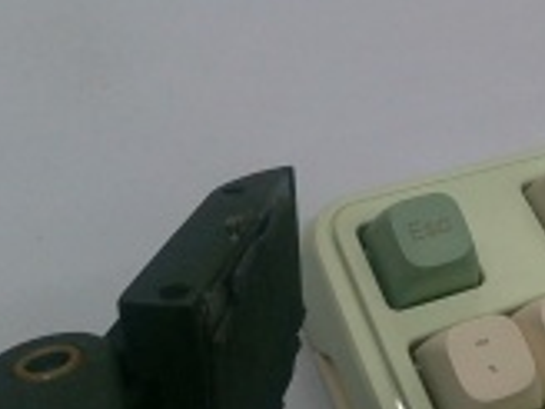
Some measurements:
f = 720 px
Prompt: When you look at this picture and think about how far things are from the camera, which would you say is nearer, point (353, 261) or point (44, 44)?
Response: Point (353, 261).

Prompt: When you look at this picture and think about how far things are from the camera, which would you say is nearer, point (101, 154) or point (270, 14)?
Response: Point (101, 154).

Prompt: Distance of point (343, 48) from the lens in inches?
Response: Around 9.0 inches.

